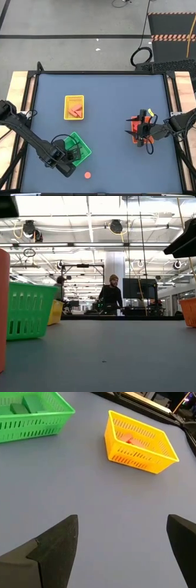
What's the distance to the green tray at pixel 16,409 from the camera position?
Answer:
approximately 35.0 centimeters
Camera-to-yellow tray at pixel 141,441 range?
Answer:
approximately 45.4 centimeters
What's the distance between the spot at 139,471 and the yellow tray at pixel 141,441?
Answer:
approximately 9.7 centimeters
